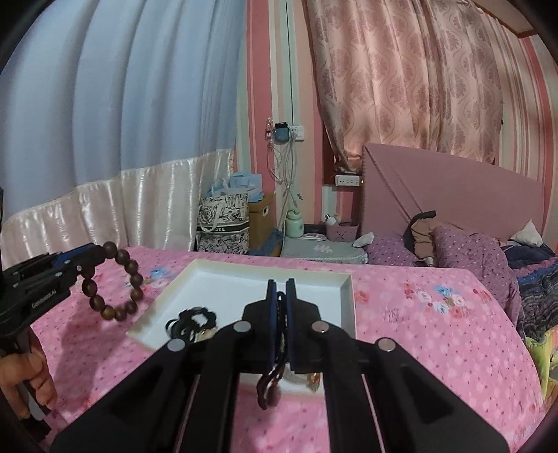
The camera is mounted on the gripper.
I need to know: is the point at [415, 120] over 40 centimetres from the camera?
Yes
I need to know: is the point at [335, 337] over 4 centimetres from the camera?
Yes
I need to know: is the point at [183, 255] over 30 centimetres from the camera?
Yes
